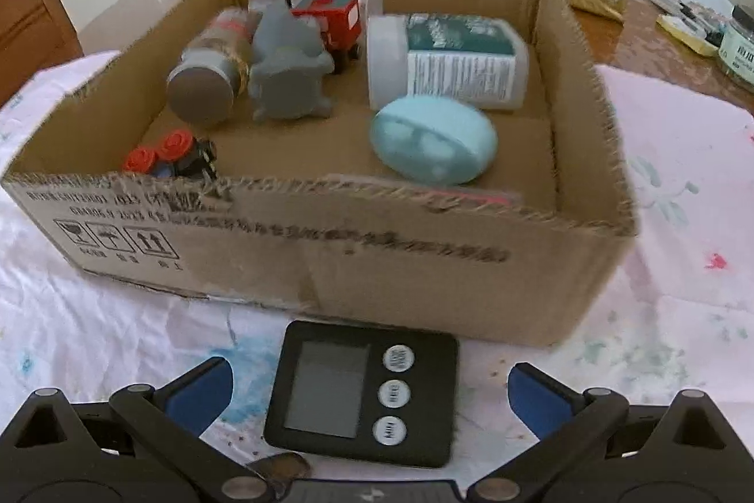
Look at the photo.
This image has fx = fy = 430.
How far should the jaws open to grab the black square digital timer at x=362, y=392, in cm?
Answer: roughly 6.8cm
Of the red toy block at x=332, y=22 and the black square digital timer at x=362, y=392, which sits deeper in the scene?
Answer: the red toy block
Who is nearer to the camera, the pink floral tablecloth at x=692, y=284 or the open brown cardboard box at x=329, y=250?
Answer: the open brown cardboard box
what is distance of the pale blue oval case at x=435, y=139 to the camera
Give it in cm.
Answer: roughly 17.9cm
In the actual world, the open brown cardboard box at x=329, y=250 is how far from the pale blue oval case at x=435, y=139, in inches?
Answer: roughly 3.2in
